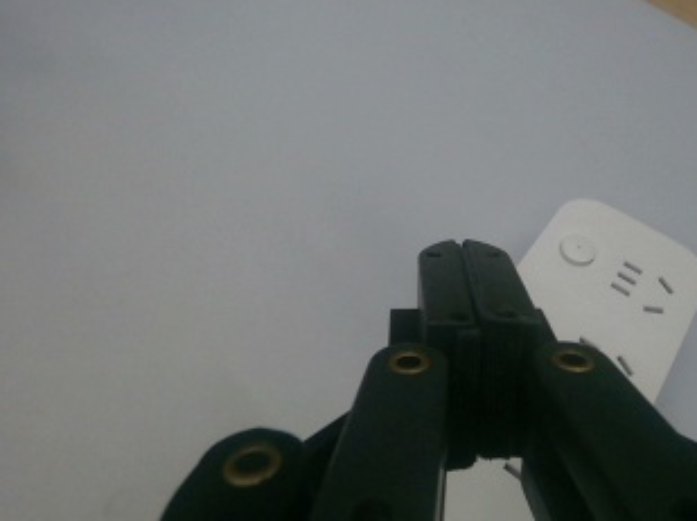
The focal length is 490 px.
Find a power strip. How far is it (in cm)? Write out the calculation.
Position in the image: (614, 278)
Opposite edges: (540, 237), (684, 335)
Size in pixels = √((684 − 540)² + (335 − 237)²) = 174 px
True size ≈ 6.6 cm
Distance = focal length × true size / size in pixels = 490 × 6.6 / 174 = 18.6 cm
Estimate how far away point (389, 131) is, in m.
0.29
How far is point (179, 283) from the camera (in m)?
0.22
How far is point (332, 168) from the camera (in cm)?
26.8
